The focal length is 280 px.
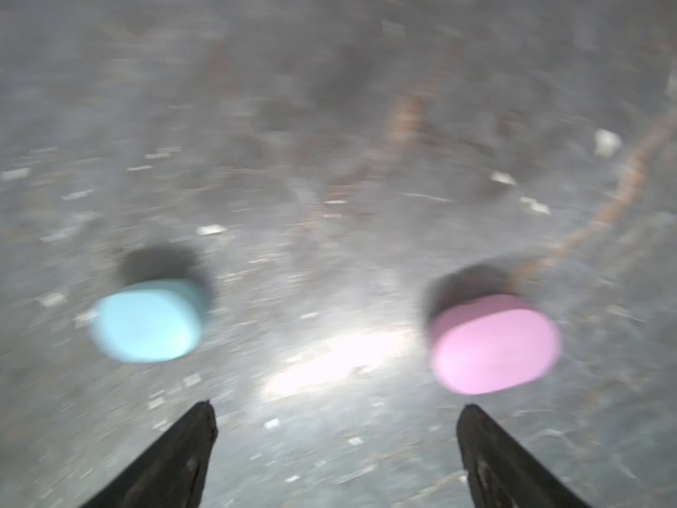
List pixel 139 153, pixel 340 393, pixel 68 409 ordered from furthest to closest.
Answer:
pixel 68 409 → pixel 340 393 → pixel 139 153

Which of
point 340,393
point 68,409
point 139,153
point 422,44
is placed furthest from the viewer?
point 68,409

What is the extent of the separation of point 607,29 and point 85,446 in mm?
408

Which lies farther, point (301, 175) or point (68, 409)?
point (68, 409)

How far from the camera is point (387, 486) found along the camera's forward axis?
8.03 inches

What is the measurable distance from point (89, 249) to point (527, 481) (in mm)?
235

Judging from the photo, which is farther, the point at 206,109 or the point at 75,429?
the point at 75,429

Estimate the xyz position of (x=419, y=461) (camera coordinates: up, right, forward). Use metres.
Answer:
(-0.134, 0.055, 0.196)

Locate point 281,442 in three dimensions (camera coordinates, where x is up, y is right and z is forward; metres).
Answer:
(-0.126, -0.041, 0.203)

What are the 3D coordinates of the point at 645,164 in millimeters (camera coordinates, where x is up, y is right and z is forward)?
(40, 147, 137)

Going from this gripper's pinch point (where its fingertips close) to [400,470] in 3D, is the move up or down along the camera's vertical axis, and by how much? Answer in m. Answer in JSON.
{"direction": "down", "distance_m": 0.092}

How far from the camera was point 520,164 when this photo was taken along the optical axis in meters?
0.143

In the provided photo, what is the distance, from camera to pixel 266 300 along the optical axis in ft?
0.576

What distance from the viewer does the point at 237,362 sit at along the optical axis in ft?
0.620

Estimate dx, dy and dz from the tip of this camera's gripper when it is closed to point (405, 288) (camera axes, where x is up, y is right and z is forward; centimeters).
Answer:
(3.2, 4.0, 7.1)

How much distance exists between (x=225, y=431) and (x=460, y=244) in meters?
0.200

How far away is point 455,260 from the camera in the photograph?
158 mm

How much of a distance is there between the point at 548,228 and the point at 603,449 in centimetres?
14.3

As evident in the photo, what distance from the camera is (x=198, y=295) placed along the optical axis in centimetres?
17.1

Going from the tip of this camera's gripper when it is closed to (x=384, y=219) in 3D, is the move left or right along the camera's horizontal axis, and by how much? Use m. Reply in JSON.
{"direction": "right", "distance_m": 0.026}

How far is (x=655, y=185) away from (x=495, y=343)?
106mm

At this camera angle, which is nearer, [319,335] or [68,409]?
[319,335]

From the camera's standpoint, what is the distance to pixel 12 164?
16.8 cm

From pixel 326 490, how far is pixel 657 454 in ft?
0.703

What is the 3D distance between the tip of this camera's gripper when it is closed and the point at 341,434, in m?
0.121

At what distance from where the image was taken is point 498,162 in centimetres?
14.3

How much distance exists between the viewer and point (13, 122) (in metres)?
0.161
